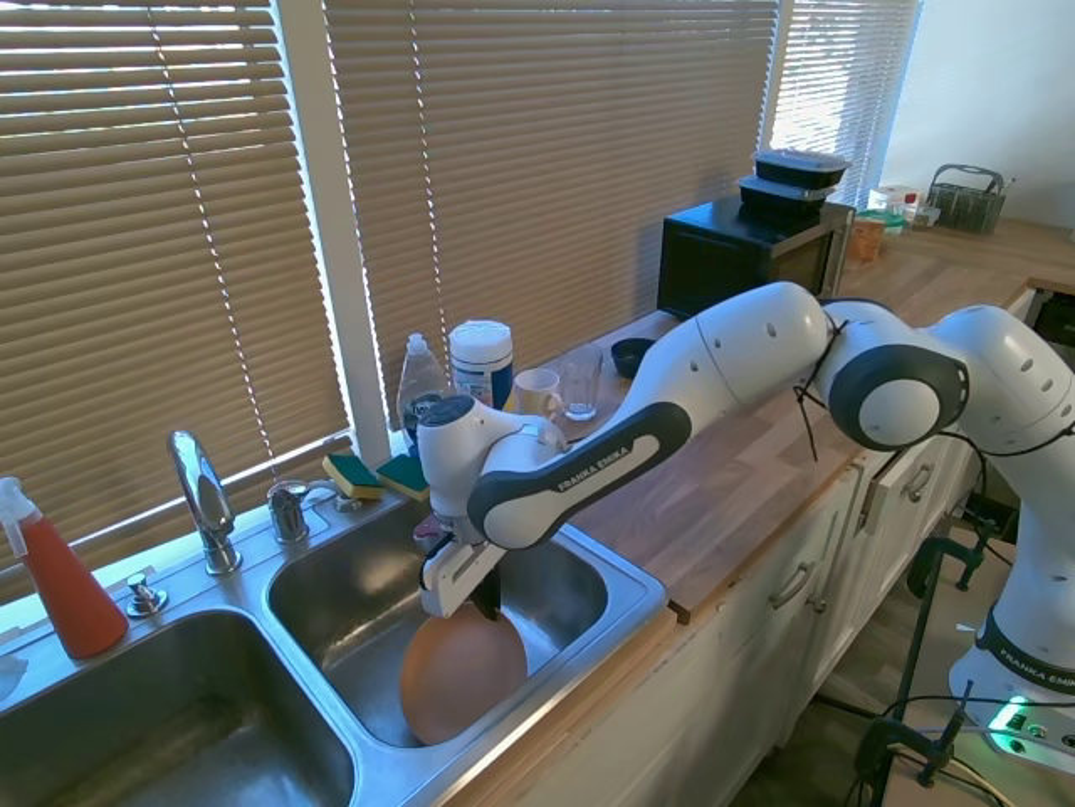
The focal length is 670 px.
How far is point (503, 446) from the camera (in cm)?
77.9
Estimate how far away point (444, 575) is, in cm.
82.4
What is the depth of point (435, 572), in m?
0.821
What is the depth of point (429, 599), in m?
0.838
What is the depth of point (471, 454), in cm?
78.9
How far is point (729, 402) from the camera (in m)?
0.700
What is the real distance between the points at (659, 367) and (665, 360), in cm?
1.0
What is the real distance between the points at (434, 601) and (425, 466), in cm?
17.1
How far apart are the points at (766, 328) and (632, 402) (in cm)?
15.0
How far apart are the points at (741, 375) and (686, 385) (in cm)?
5.6
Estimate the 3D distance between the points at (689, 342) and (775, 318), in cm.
8.6
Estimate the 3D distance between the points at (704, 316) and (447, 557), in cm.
42.2
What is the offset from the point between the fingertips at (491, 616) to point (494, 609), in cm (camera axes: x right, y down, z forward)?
0.6, -1.4, -1.5
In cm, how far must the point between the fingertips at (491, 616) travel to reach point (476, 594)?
6.3
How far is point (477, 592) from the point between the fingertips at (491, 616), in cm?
7.0
